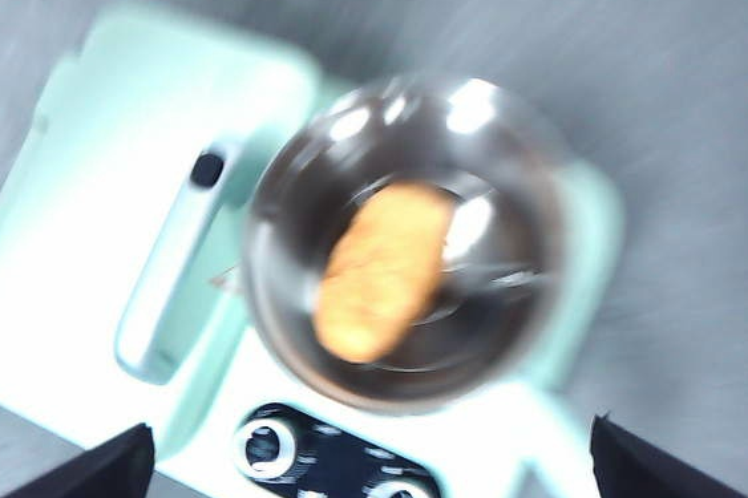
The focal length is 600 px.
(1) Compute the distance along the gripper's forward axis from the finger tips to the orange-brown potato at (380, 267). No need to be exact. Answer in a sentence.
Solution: Depth-wise, along the approach, the orange-brown potato at (380, 267) lies in front of the fingers by 16cm.
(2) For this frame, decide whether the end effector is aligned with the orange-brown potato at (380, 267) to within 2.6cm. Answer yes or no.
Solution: yes
